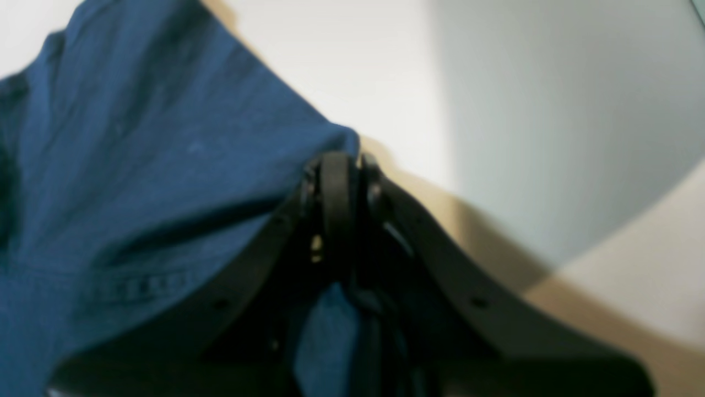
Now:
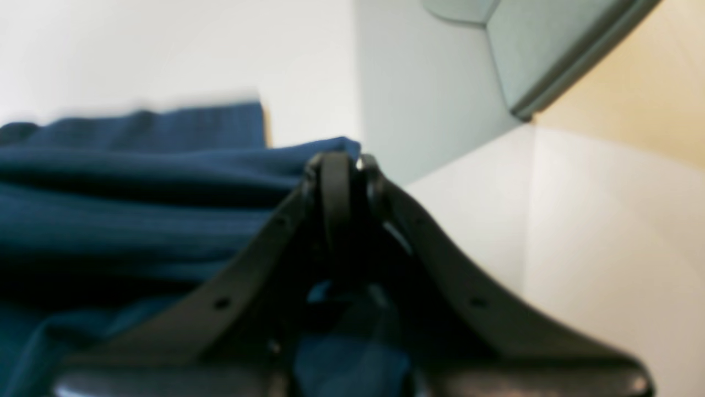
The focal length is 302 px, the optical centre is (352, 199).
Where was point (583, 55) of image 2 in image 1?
out of view
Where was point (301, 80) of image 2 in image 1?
[332, 73]
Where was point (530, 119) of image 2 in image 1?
out of view
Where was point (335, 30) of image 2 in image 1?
out of view
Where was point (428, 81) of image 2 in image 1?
[580, 18]
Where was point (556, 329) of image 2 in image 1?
on the gripper
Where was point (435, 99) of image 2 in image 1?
[601, 55]
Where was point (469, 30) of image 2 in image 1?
out of view
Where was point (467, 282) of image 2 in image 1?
on the gripper
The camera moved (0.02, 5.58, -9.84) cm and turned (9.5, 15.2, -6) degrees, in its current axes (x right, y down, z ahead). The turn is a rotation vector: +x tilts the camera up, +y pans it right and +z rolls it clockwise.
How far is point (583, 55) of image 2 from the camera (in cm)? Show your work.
Same point in image 1: out of view, so can't triangulate
Estimated depth ≈ 19.0 cm
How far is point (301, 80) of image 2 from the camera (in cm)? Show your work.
Same point in image 1: (332, 73)
Lens distortion: small
Without the rotation = (332, 73) rotated by (-9.5, -15.2, 6) degrees = (263, 119)
Parallax in y = 119 − 80 = 39 px
Pixels from centre = 119 − 199 = -80 px
Depth = (focal length × move down − pixels from centre × move ahead) / parallax = (302 × 5.58 − (-80) × (-9.84)) / 39 = (1685.16 − 787.2) / 39 = 897.96 / 39 = 23.0 cm
